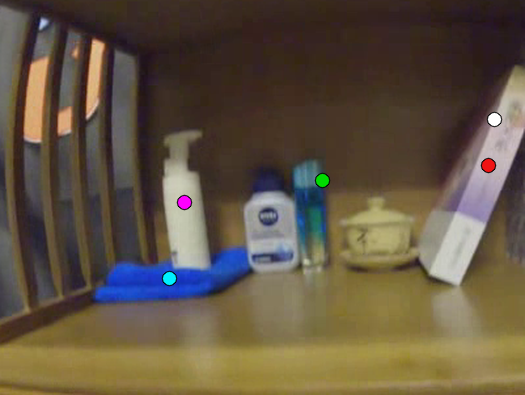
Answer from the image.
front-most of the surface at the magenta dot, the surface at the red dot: surface at the red dot
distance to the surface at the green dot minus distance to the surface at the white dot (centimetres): 15.9
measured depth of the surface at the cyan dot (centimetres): 40.2
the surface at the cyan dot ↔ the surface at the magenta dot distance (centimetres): 11.4
